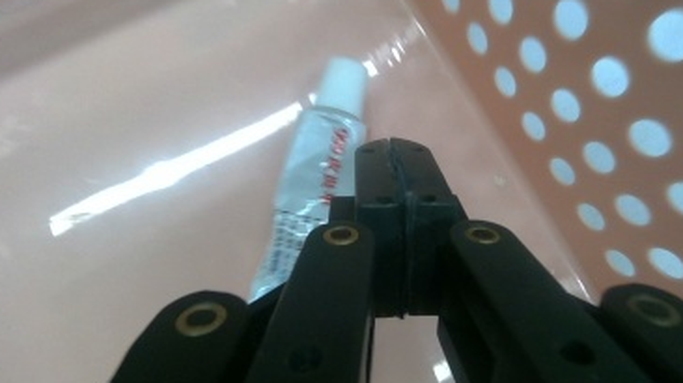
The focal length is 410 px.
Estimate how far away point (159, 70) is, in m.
0.132
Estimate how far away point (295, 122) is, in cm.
13.4
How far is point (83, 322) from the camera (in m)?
0.122
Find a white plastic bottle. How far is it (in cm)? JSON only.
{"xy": [316, 180], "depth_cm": 11.7}
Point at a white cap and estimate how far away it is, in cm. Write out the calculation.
Position in the image: (344, 83)
Opposite edges: (322, 78), (365, 91)
Span in pixels = √((365 - 322)² + (91 - 78)²) = 45 px
Physical span ≈ 1.5 cm
Depth = focal length × physical span / span in pixels = 410 × 1.5 / 45 = 13.7 cm
